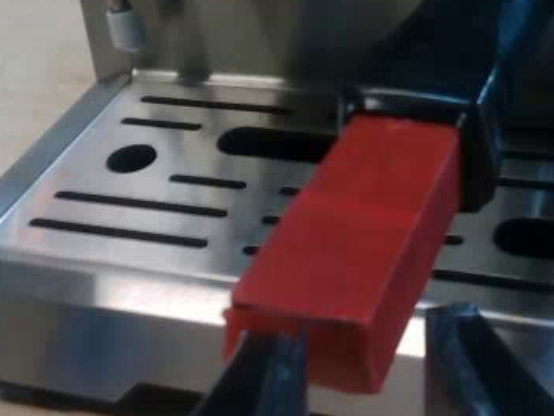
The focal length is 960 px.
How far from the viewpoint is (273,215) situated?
1.027 ft

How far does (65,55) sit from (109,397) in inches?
11.54

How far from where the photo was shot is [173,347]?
0.295m

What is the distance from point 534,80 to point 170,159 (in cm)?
13.4

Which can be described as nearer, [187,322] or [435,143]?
[435,143]

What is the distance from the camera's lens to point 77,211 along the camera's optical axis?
333 mm

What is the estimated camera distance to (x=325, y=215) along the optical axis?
0.141 metres

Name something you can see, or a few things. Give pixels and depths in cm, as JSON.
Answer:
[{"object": "drip tray", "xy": [83, 233], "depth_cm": 32.6}, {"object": "red block", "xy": [357, 233], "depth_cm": 13.7}]

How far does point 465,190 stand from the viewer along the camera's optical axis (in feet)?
0.521

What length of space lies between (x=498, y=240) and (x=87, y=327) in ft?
0.425

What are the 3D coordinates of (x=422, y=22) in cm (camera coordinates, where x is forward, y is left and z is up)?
(17.4, -2.7, 3.4)

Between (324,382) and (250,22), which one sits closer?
(324,382)

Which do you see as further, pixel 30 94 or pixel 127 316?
pixel 30 94

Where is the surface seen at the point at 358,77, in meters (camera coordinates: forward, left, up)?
(0.162, -0.014, 0.022)

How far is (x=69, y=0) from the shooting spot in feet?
2.028

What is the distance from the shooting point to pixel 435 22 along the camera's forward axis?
0.173 metres

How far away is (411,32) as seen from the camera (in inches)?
6.77

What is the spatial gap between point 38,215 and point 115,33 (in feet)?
0.267
